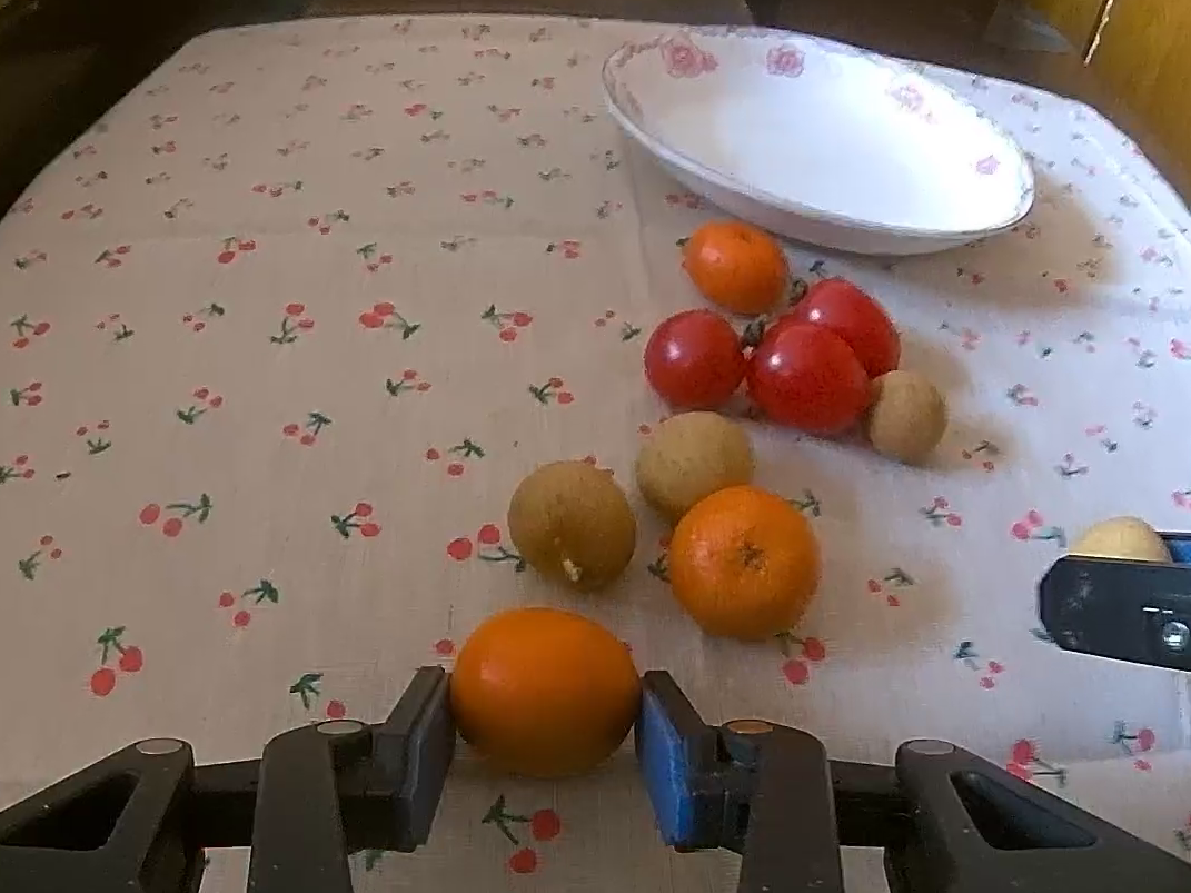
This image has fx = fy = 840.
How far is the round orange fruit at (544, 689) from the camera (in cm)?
15.0
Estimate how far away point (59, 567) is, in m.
0.184
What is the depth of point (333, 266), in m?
0.263
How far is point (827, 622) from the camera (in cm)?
19.5
